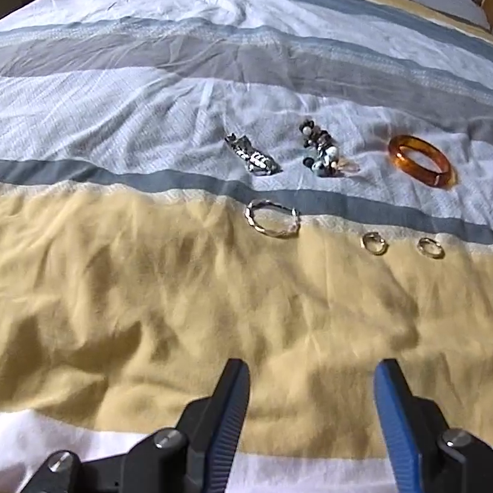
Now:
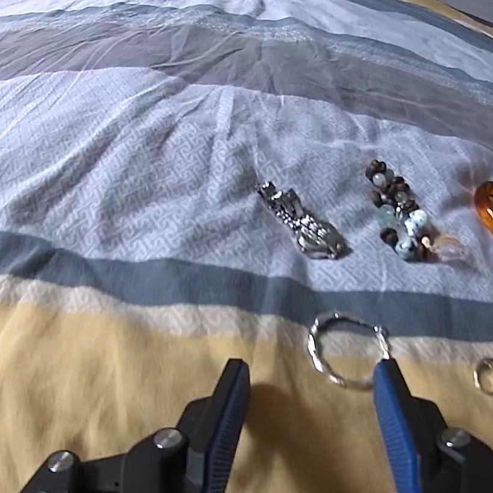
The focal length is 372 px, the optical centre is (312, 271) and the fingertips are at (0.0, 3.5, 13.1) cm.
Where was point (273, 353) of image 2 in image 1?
[222, 210]
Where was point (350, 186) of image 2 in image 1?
[287, 136]
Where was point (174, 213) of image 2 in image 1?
[172, 149]
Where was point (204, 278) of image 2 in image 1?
[187, 178]
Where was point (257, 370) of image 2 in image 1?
[210, 216]
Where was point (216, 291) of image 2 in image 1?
[193, 184]
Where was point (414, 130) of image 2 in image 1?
[347, 103]
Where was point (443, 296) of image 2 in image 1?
[341, 194]
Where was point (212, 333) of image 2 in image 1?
[188, 201]
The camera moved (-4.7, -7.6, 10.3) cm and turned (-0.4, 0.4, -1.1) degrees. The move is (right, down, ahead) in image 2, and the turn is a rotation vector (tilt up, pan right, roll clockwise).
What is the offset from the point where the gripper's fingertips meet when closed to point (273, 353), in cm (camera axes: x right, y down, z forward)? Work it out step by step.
Match in image 1: (222, 210)
Lens distortion: small
Without the rotation = (222, 210) rotated by (0.4, -0.4, 1.1) degrees = (220, 205)
Shift in y = 205 - 353 = -148 px
Pixels from centre = 205 - 271 = -66 px
Depth = (focal length · move down - pixels from centre · move ahead) / shift = (372 · (-7.6) - (-66) · 10.3) / (-148) = (-2827.2 - (-679.8)) / (-148) = -2147.4 / (-148) = 14.5 cm
Right of the camera = (x - centre x) · depth / focal length = (273 - 312) · 14.5 / 372 = -1.5 cm
Down from the camera = (y - centre y) · depth / focal length = (353 - 271) · 14.5 / 372 = 3.2 cm
Offset = (right, down, depth) - fingertips = (-1.5, 3.2, 14.5) - (0.0, 3.5, 13.1) = (-1.5, -0.3, 1.4) cm
Is that point where the fingertips would close? maybe
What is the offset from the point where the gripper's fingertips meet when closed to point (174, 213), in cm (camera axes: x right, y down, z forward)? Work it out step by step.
Match in image 1: (172, 149)
Lens distortion: too large to triangulate
Depth by eye ≈ 17.6 cm
Right of the camera ≈ -6.9 cm
Down from the camera ≈ -2.9 cm
Offset = (right, down, depth) - fingertips = (-6.9, -2.9, 17.6) - (0.0, 3.5, 13.1) = (-6.9, -6.4, 4.5) cm
Is that point where the fingertips would close? no
